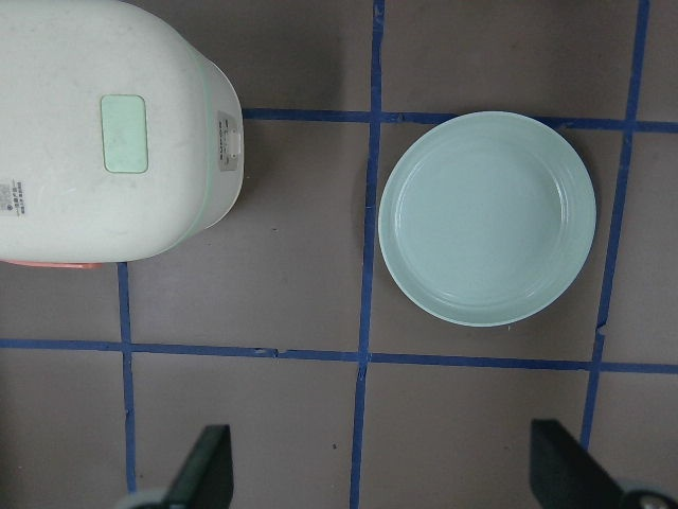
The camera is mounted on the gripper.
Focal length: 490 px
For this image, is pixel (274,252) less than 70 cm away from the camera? Yes
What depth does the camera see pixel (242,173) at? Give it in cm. Close to 44.3 cm.
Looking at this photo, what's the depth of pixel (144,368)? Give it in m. It's about 0.522 m away.
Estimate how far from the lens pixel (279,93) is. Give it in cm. Maybe 46.6 cm.
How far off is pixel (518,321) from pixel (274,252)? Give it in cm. Roughly 25.7 cm in a straight line.
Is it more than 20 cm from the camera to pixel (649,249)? Yes
